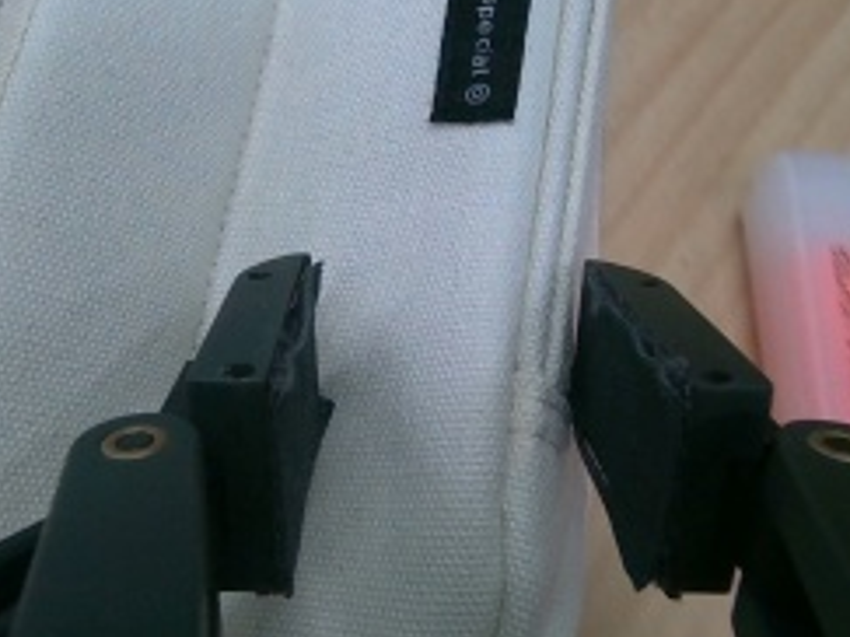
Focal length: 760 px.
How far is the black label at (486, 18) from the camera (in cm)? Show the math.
Physical span: about 1.5 cm
Endpoints: (449, 14), (525, 24)
Apparent span = sqrt((525 - 449)^2 + (24 - 14)^2) = 77 px
Distance from the camera = focal length * physical span / apparent span = 760 * 1.5 / 77 = 14.8 cm
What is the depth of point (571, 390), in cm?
10.7
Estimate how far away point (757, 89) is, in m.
0.162
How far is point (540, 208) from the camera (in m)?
0.122
